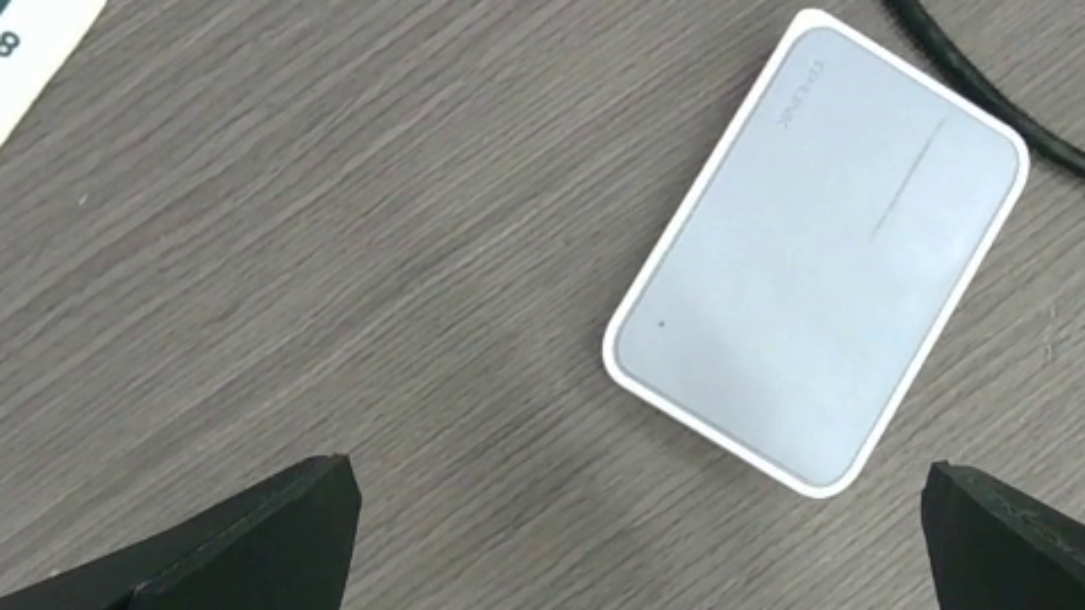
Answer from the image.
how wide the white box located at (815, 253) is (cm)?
6.9
